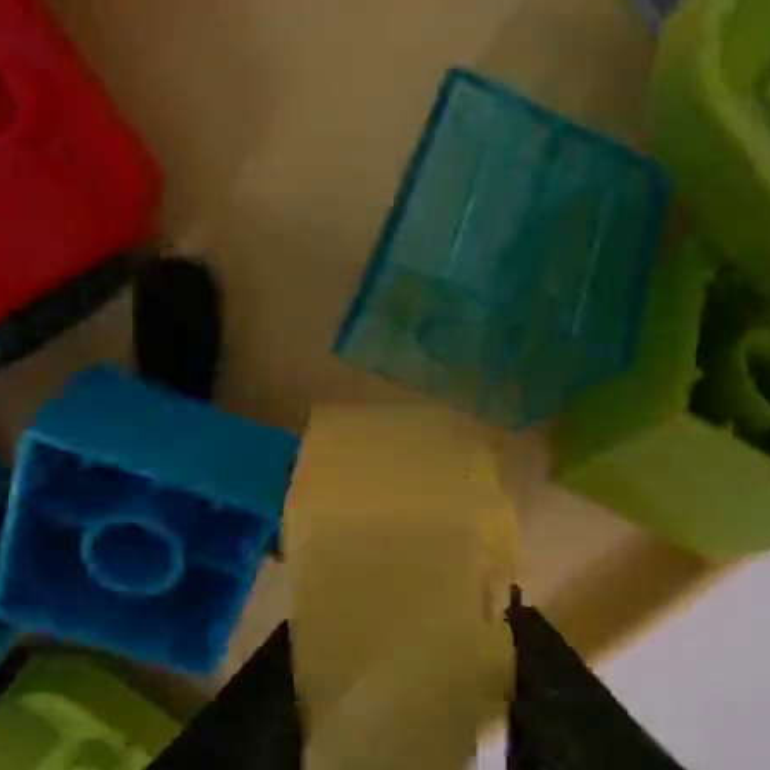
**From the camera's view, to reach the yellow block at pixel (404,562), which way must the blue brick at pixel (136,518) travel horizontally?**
Right.

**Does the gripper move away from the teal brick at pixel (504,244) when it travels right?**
No.

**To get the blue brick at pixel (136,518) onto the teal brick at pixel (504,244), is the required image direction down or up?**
Up.

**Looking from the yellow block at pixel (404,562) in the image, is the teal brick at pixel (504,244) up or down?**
Up.

